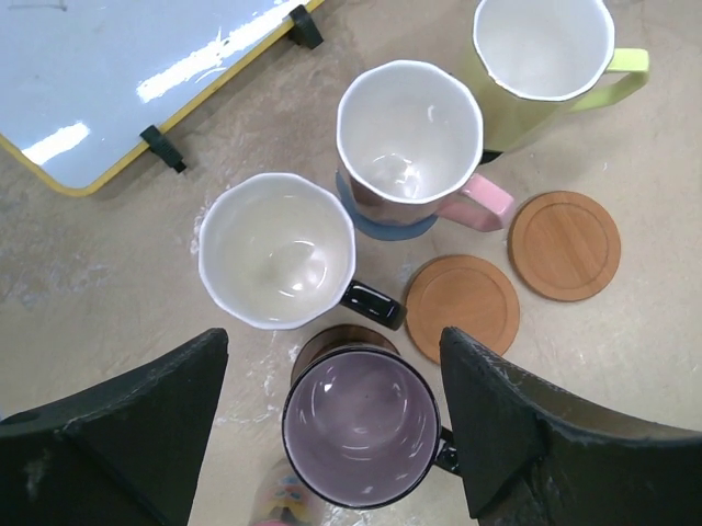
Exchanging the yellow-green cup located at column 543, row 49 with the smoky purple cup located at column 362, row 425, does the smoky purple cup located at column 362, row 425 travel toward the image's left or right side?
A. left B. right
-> B.
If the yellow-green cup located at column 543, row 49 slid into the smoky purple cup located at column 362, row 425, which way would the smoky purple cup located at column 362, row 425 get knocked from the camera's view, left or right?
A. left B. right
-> A.
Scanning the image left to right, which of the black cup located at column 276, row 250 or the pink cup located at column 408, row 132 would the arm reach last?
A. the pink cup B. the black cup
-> A.
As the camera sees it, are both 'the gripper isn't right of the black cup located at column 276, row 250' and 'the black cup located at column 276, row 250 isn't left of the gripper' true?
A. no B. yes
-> A.
